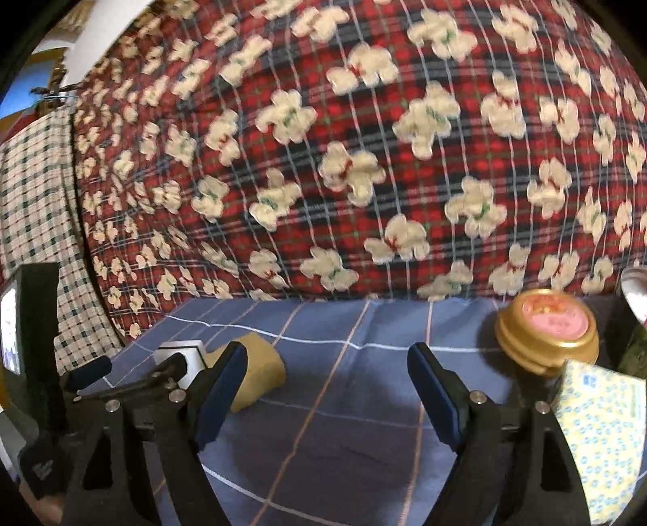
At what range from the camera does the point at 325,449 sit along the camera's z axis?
0.502ft

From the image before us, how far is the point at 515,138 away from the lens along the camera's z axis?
0.178 meters

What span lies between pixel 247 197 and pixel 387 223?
7.24 inches

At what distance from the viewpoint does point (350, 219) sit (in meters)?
0.282

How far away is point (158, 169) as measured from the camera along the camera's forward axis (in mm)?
328

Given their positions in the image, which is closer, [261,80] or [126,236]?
[261,80]

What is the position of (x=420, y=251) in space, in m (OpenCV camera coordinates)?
(0.112, -0.032, 0.280)

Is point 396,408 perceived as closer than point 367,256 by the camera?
Yes

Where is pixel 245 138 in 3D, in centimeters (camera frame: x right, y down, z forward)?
(-10.1, -17.5, 26.3)

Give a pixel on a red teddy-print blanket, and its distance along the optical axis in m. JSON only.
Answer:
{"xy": [364, 162], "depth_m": 0.244}

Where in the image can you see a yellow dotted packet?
(603, 429)

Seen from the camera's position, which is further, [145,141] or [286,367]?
[145,141]

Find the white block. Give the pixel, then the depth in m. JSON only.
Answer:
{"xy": [193, 362], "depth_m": 0.206}

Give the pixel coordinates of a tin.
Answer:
(635, 287)

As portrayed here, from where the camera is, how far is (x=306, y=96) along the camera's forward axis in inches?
8.72

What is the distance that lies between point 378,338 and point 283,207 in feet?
0.635

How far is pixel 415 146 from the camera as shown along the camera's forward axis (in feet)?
0.721

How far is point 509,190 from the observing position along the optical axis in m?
0.210

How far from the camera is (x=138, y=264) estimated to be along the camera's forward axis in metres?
0.512

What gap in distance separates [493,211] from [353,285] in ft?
0.672

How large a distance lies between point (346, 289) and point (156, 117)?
0.436 m
